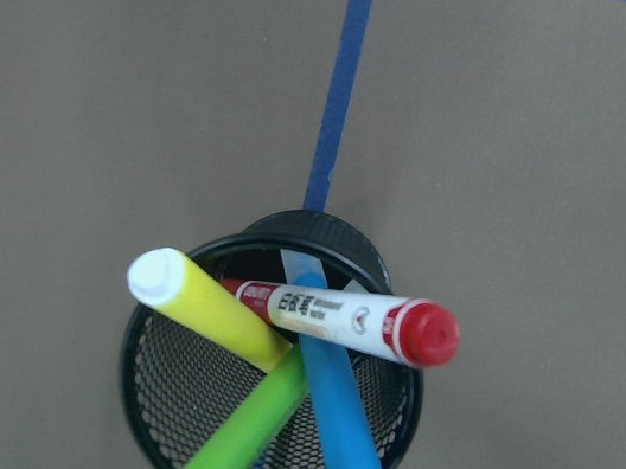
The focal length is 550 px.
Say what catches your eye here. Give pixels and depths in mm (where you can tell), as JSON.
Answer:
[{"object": "blue pen", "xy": [340, 413], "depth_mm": 152}, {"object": "black mesh cup", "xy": [161, 413]}]

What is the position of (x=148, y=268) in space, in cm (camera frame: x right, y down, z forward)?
(-4.0, 0.8, 13.3)

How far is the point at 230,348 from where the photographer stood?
172 mm

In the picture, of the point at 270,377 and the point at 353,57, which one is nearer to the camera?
the point at 270,377

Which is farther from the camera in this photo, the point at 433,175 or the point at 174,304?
the point at 433,175

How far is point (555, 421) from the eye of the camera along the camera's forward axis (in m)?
0.254

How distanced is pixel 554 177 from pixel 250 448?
172 millimetres

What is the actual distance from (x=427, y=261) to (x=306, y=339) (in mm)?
89

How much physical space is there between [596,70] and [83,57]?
227mm

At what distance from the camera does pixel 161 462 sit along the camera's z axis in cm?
17.0

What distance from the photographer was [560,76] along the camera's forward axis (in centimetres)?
23.2

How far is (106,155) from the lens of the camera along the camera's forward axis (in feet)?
0.835

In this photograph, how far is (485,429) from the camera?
25.7 cm

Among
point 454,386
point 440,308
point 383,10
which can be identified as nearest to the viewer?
point 440,308

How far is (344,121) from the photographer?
243mm

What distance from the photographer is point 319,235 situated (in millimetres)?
193

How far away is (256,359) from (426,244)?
10.1 centimetres

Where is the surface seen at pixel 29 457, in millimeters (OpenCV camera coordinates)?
(-145, 114, 281)
